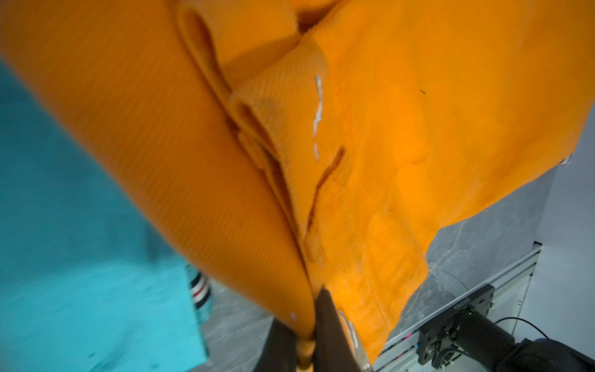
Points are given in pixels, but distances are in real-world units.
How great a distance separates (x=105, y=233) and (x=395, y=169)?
0.598 feet

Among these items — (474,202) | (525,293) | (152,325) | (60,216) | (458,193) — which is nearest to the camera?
(60,216)

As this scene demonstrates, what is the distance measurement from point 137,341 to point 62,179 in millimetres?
89

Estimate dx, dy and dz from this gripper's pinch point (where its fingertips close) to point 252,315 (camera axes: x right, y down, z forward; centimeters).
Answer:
(-3.8, 5.2, 7.8)

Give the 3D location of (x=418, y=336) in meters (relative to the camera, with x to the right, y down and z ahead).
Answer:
(0.181, 0.218, 0.315)

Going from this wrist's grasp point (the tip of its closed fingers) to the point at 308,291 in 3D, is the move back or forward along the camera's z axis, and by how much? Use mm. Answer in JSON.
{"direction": "back", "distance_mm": 25}

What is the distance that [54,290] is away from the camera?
96 millimetres

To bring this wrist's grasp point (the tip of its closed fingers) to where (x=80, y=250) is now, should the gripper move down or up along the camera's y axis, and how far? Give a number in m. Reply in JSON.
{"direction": "up", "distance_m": 0.021}

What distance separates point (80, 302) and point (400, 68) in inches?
8.43

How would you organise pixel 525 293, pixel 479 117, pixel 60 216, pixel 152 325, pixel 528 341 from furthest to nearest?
pixel 525 293
pixel 528 341
pixel 479 117
pixel 152 325
pixel 60 216

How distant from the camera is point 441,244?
0.901 feet

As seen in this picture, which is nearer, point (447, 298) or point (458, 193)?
point (458, 193)

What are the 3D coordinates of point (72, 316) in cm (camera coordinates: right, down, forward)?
(-11.0, 6.1, 10.1)

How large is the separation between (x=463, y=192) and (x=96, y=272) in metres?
0.303

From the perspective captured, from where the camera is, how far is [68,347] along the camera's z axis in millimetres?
103

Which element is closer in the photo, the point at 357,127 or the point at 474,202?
the point at 357,127

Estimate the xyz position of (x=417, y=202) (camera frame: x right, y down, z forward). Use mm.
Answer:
(112, 17, 196)

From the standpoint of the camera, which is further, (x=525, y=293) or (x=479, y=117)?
(x=525, y=293)

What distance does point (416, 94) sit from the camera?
147 mm

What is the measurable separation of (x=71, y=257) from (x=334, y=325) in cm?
12.1

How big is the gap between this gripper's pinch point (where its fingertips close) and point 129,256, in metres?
0.088

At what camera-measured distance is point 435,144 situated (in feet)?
0.579

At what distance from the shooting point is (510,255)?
394mm

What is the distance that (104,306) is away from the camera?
0.347ft

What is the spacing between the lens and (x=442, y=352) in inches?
13.25

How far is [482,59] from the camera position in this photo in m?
0.166

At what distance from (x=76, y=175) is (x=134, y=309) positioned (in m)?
0.071
